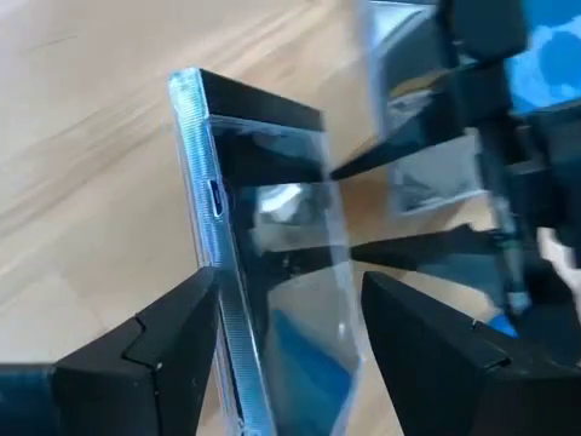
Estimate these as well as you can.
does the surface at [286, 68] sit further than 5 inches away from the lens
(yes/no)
yes
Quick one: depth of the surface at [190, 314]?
7.5 centimetres
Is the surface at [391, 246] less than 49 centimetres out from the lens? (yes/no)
yes
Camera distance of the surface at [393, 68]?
22.7 centimetres
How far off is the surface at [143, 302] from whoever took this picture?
16.8 centimetres
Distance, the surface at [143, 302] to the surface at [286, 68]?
14.1 centimetres
